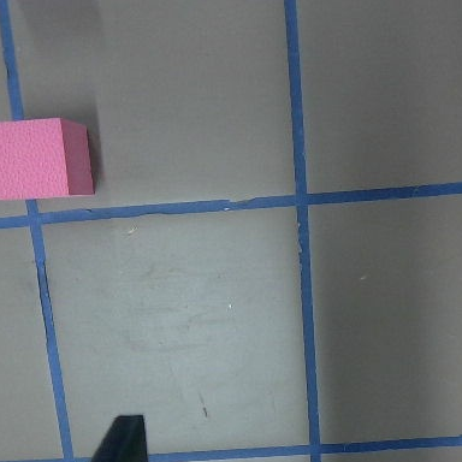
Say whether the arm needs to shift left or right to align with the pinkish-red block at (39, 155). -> left
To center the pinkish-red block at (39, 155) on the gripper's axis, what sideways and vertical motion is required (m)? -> 0.20 left and 0.08 up
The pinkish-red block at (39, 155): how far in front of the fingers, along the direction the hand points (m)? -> 0.29
